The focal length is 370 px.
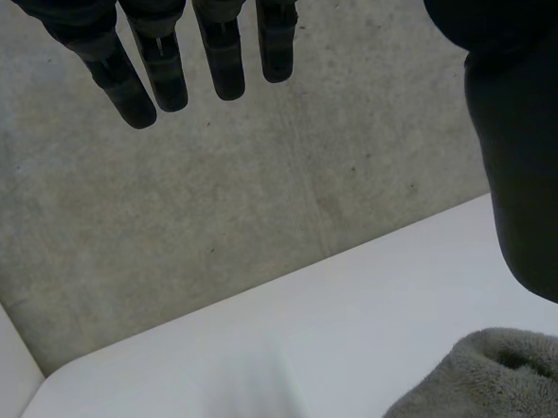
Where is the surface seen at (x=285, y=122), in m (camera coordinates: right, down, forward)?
(0.012, -0.158, 0.684)

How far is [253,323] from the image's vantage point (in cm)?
58.9

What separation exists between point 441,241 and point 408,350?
11.65 inches

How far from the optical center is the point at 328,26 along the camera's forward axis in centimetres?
66.9

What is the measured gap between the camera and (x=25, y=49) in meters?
0.579

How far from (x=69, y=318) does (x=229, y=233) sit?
32.2 centimetres

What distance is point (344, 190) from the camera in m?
0.733

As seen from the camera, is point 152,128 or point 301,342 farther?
point 152,128

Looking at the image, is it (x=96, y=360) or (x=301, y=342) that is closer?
(x=301, y=342)

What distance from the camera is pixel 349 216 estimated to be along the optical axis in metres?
0.744

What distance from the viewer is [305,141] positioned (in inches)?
27.48

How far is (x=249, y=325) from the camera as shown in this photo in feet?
1.923

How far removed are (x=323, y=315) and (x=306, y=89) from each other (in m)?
0.400

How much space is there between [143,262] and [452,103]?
2.219ft

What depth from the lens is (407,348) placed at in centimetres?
42.1

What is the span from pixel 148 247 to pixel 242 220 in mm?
175

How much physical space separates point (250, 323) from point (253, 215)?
0.205 meters

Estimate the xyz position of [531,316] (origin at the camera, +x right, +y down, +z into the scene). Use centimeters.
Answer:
(28.9, 12.3, 41.2)

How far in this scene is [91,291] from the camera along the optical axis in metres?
0.664

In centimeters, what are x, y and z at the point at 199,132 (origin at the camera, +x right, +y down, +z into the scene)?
(-13.8, -13.3, 65.4)

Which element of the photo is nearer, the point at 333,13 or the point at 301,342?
the point at 301,342
